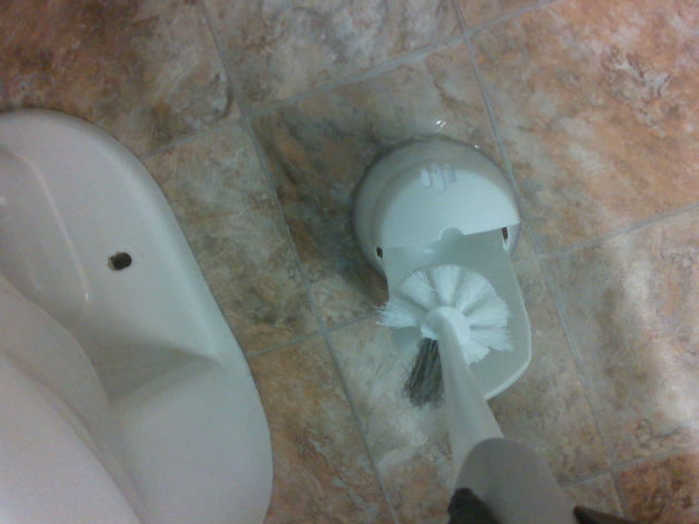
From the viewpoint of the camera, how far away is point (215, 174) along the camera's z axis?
592 mm

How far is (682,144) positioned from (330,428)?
1.252 feet

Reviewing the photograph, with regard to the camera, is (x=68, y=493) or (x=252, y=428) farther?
(x=252, y=428)

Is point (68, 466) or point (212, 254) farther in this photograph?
point (212, 254)

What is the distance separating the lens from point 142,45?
0.583 m

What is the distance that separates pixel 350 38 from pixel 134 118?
0.198 metres

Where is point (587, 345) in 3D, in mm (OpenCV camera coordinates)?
(202, 71, 585)

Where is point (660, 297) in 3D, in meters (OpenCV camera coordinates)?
(0.259, 0.030, 0.574)

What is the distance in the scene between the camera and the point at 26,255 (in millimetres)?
571

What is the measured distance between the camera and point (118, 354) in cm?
59.2

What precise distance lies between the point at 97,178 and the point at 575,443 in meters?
0.468

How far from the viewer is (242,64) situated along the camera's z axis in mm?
578

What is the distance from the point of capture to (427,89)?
1.870 ft

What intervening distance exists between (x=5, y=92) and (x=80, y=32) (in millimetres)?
86

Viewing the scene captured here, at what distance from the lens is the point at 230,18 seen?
0.574 metres

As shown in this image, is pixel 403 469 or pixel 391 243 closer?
pixel 391 243

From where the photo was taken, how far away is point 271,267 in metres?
0.598

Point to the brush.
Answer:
[450, 318]
